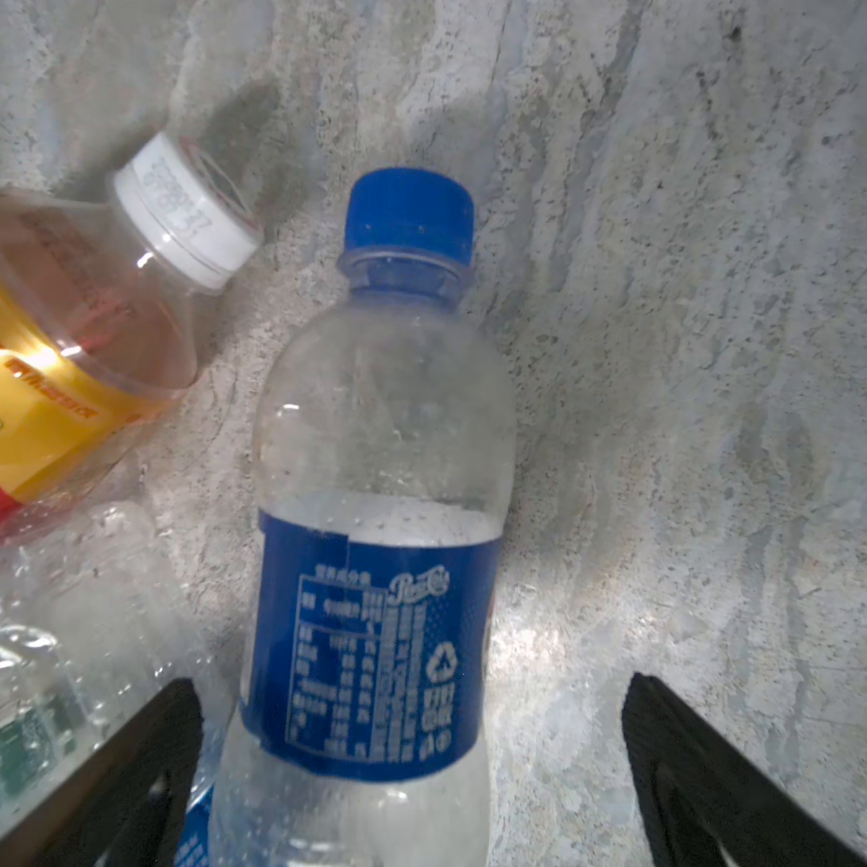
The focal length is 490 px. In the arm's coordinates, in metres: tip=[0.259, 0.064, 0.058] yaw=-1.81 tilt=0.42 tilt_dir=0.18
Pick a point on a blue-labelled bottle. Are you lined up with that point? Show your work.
Blue-labelled bottle: at (355, 756)
Going straight down, the gripper lands at: (403, 705)
Offset right in the picture ≈ -0.008 m
Offset up in the picture ≈ -0.006 m
Picture right, in the arm's axes = (cos(yaw), sin(yaw)) = (cos(-1.81), sin(-1.81)) = (-0.237, -0.972)
Picture up, in the arm's axes = (-sin(yaw), cos(yaw)) = (0.972, -0.237)
Move = offset right × picture right + offset up × picture up = -0.008 × (-0.237, -0.972) + (-0.006) × (0.972, -0.237) = (-0.004, 0.009) m
Target = tip + move = (0.259, 0.064) + (-0.004, 0.009) = (0.255, 0.073) m
Length of the move = √((-0.004)² + 0.009²) = 0.010 m
Lined up (within 0.02 m)? 0.010 < 0.02, so yes
